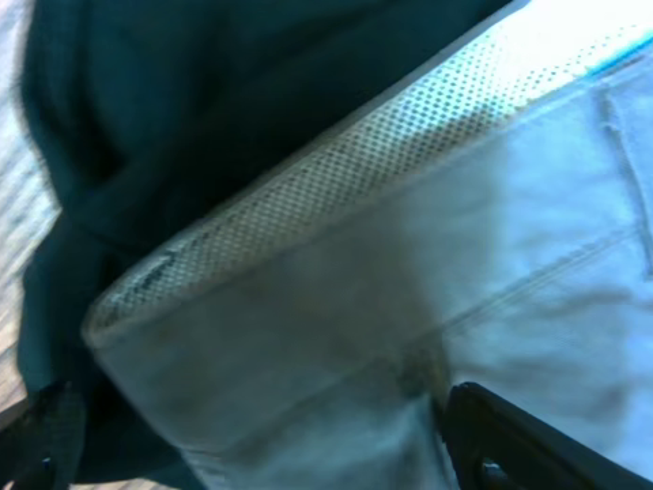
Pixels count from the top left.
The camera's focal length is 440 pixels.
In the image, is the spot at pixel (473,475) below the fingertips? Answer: yes
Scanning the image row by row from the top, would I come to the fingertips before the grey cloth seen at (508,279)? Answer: no
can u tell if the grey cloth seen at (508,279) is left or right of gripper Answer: right
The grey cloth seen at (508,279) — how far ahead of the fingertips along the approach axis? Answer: 3.4 cm
